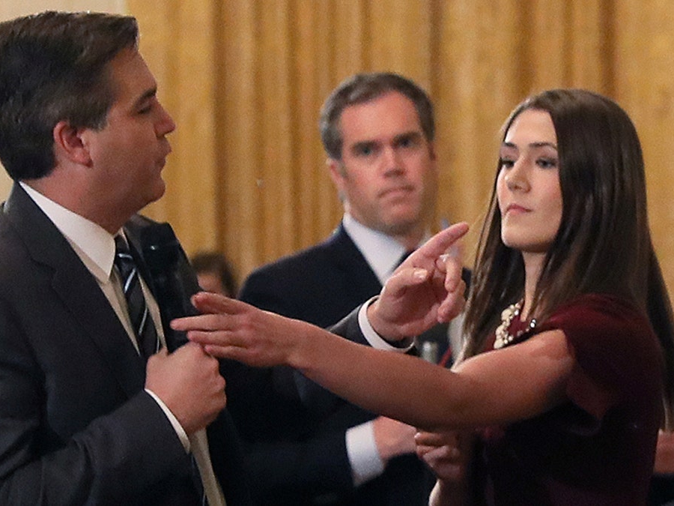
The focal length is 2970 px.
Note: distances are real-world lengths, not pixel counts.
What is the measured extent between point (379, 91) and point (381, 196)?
0.50 meters

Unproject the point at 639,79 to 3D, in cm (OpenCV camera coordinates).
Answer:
(116, -66, 1142)

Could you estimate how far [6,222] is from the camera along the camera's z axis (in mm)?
4826

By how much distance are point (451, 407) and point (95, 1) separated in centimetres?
770

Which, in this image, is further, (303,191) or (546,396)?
(303,191)

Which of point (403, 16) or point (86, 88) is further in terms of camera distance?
point (403, 16)

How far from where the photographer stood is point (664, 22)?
1134 cm

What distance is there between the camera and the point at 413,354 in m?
5.68

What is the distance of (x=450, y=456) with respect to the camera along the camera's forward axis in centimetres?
532

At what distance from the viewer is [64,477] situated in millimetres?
4320

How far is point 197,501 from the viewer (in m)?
4.79

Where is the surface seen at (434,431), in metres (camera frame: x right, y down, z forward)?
(0.16, 0.30, 4.93)

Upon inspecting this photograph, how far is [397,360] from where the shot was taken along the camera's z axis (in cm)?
474

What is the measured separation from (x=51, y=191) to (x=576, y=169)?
0.94m

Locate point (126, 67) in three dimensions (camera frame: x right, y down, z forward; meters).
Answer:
(-0.35, -0.31, 4.97)

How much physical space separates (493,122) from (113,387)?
7.18 meters

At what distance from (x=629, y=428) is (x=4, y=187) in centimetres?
763

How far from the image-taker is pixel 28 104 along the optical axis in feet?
15.9

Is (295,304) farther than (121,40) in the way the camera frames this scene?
Yes

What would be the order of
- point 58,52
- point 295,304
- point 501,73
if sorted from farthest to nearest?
point 501,73
point 295,304
point 58,52

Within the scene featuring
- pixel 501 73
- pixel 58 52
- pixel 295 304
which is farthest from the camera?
pixel 501 73

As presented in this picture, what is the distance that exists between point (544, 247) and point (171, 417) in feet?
3.54

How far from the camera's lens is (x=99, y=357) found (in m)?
4.62
